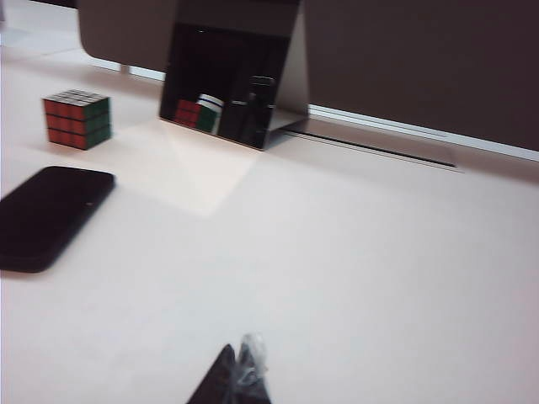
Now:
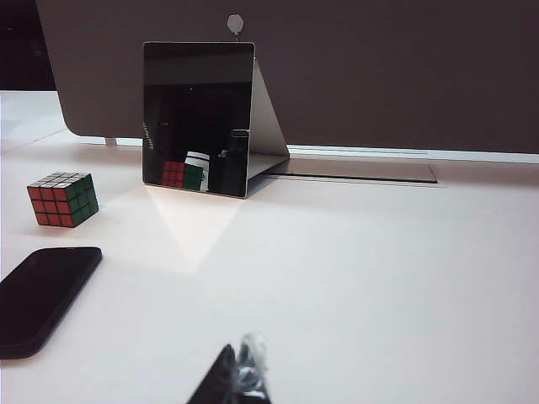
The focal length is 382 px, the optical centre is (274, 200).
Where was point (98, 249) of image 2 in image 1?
[112, 176]
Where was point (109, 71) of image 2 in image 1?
out of view
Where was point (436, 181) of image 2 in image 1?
[455, 165]
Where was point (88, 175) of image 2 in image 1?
[107, 98]
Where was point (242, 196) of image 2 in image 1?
[260, 148]
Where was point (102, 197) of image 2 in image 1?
[115, 124]
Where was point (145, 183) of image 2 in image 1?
[160, 117]
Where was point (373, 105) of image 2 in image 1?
[405, 77]
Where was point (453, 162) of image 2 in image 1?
[472, 150]
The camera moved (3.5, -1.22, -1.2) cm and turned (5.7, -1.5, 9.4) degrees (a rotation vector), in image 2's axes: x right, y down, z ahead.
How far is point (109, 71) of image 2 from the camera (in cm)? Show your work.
Match in image 1: out of view, so can't triangulate
Depth: about 79.3 cm
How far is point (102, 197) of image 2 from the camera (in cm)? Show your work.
Match in image 1: (115, 124)
Lens distortion: small
Without the rotation = (115, 124) rotated by (-5.7, 1.5, -9.4) degrees = (121, 189)
Disparity in x = 121 - 102 = 19 px
Pixels from centre = 121 - 274 = -153 px
Depth = (focal length * move right - pixels from centre * move ahead) / disparity = (382 * 3.5 - (-153) * (-1.2)) / 19 = (1337 - 183.6) / 19 = 1153.4 / 19 = 60.7 cm
